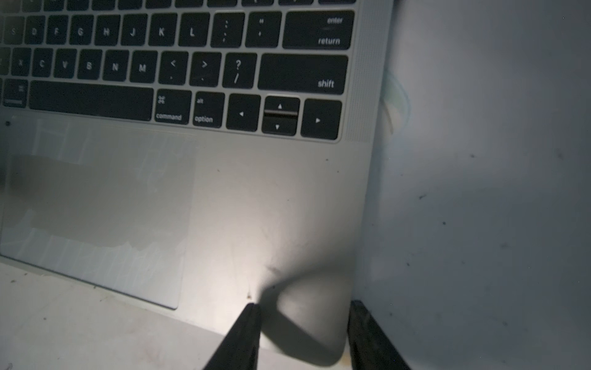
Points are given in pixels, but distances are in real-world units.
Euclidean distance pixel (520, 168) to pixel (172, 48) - 17 centimeters
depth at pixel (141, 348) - 12 centimeters
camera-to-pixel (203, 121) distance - 11 centimeters
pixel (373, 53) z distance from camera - 9 centimeters
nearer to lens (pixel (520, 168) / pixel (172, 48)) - pixel (520, 168)
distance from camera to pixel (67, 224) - 13 centimeters
